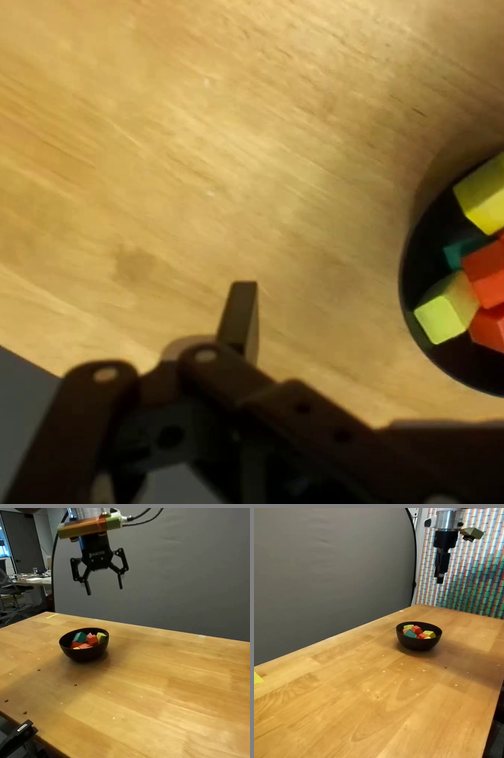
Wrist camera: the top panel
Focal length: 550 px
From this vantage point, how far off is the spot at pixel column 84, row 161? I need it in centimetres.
41.1 centimetres

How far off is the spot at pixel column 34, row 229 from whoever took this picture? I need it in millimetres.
439 millimetres

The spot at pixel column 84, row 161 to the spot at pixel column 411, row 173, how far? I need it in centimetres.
23.3 centimetres

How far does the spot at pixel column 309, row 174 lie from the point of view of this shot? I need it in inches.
14.9 inches

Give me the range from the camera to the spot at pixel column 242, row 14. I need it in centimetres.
35.3 centimetres

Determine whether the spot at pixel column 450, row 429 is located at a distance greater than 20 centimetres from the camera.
no

